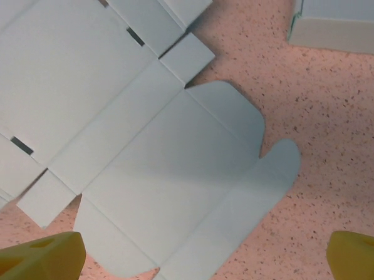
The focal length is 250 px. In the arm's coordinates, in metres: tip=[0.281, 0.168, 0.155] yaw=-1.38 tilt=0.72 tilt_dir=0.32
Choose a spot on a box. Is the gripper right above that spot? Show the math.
Box: pixel (351, 22)
Where the gripper would land: (221, 227)
Offset right in the picture ≈ 0.125 m
Offset up in the picture ≈ 0.179 m
Picture right, in the arm's axes = (cos(yaw), sin(yaw)) = (cos(-1.38), sin(-1.38)) = (0.190, -0.982)
Picture up, in the arm's axes = (-sin(yaw), cos(yaw)) = (0.982, 0.190)
Move = offset right × picture right + offset up × picture up = 0.125 × (0.190, -0.982) + 0.179 × (0.982, 0.190) = (0.200, -0.089) m
Target = tip + move = (0.281, 0.168) + (0.200, -0.089) = (0.481, 0.079) m
Distance to move = √(0.200² + (-0.089)²) = 0.219 m
Lined up (within 0.02 m)? 0.219 ≥ 0.02, so no
